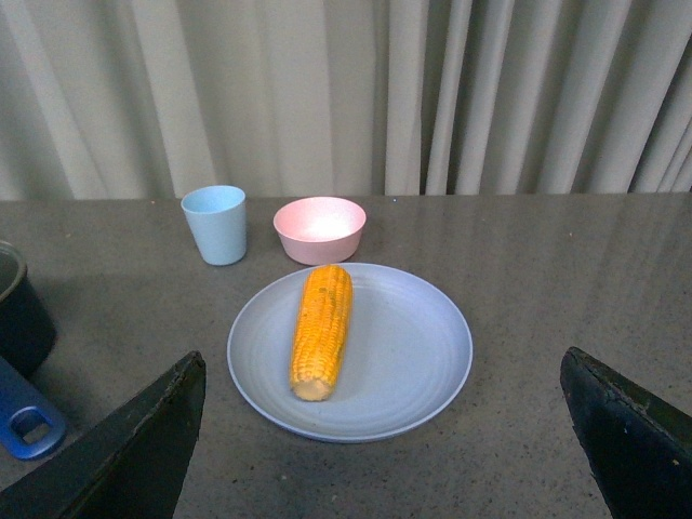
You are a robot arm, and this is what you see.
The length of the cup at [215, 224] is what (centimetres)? About 10.6cm.
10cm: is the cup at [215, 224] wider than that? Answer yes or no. No.
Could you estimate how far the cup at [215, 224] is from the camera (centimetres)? 50.8cm or so.
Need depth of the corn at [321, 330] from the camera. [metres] I'd estimate 0.380m.
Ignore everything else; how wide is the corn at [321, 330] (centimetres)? That'd be about 4.7cm.
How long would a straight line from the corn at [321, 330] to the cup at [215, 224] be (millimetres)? I'd say 212mm.
